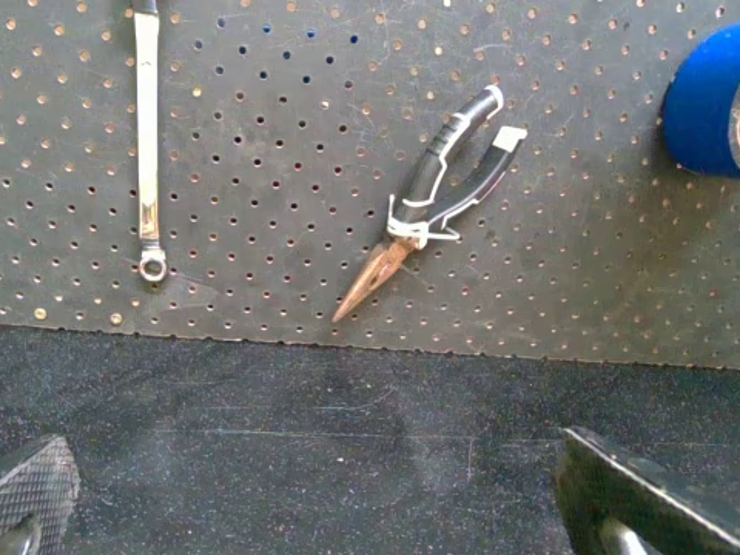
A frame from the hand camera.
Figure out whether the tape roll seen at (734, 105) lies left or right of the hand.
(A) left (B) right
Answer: B
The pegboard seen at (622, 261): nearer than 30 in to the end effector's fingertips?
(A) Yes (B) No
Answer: A
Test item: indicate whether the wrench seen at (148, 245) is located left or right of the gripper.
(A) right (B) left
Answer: B
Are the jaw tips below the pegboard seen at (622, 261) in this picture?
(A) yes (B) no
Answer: A
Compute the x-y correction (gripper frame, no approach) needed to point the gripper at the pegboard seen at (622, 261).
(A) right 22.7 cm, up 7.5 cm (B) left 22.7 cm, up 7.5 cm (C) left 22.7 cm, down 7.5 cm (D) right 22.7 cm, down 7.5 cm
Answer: D
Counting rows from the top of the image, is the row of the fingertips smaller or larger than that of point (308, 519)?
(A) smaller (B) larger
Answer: A
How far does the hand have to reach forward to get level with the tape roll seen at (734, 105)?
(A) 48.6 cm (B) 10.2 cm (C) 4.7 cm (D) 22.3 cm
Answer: D
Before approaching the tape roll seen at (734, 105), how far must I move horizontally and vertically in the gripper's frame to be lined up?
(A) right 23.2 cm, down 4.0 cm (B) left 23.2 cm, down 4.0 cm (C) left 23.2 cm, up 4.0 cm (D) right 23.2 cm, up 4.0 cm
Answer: D
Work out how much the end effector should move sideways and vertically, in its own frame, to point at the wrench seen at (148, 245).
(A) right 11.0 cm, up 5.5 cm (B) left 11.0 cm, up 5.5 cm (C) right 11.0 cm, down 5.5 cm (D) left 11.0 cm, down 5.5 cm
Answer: D
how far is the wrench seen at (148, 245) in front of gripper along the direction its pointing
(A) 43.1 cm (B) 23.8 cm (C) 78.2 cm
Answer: B
